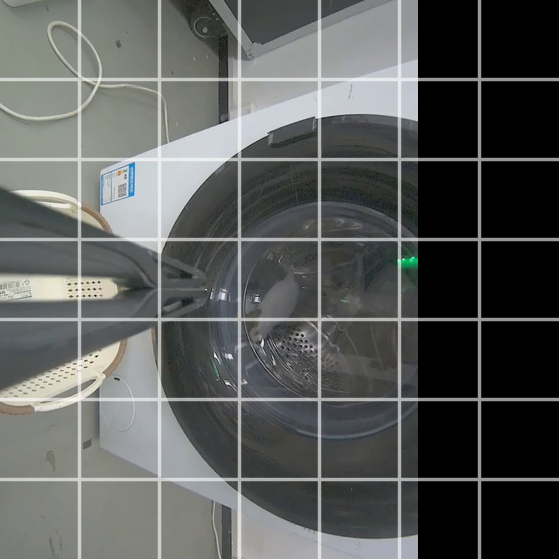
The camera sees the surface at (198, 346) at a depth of 42 centimeters.
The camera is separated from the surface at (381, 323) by 34 centimeters.
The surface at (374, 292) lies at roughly 35 centimeters from the camera.
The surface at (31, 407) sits 38 centimeters from the camera.
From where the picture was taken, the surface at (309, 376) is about 39 centimeters away.
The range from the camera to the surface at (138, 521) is 70 centimeters.
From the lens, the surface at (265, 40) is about 100 centimeters away.
